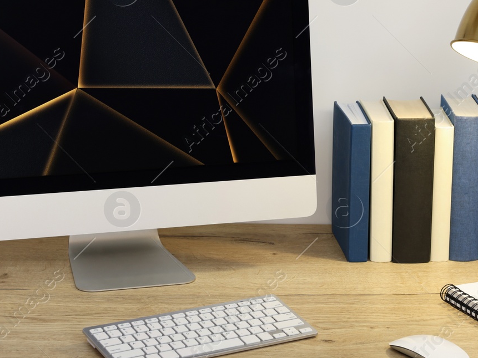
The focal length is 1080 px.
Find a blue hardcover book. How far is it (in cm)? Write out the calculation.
Pixel: (466, 178)
Opposite edges: (466, 260), (467, 98)
Size in pixels = √((467 - 466)² + (260 - 98)²) = 162 px
Physical size ≈ 22.9 cm
Depth = focal length · physical size / size in pixels = 1080 · 22.9 / 162 = 152.7 cm
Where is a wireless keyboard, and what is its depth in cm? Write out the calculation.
Pixel: (196, 332)
Opposite edges: (94, 347), (316, 329)
Size in pixels = √((316 - 94)² + (347 - 329)²) = 223 px
Physical size ≈ 26.3 cm
Depth = focal length · physical size / size in pixels = 1080 · 26.3 / 223 = 127.4 cm
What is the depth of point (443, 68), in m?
1.678
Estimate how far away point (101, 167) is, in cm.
143.1
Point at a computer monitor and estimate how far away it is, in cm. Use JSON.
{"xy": [125, 104], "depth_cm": 143.6}
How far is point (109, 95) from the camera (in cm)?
143.1
